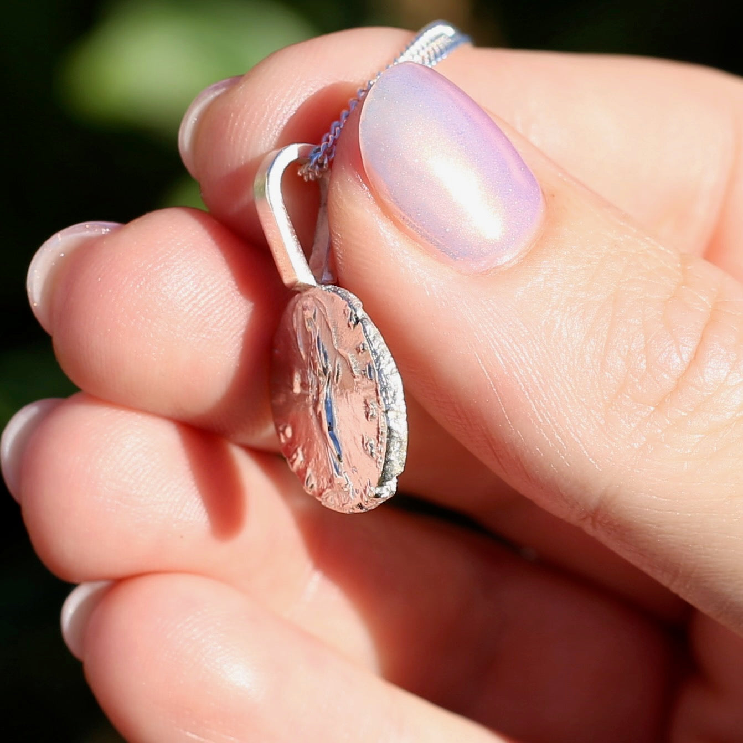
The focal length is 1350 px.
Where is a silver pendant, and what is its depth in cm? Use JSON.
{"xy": [333, 336], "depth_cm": 8.5}
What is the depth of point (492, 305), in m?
0.084
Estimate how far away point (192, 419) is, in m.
0.102
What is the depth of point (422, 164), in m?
0.082
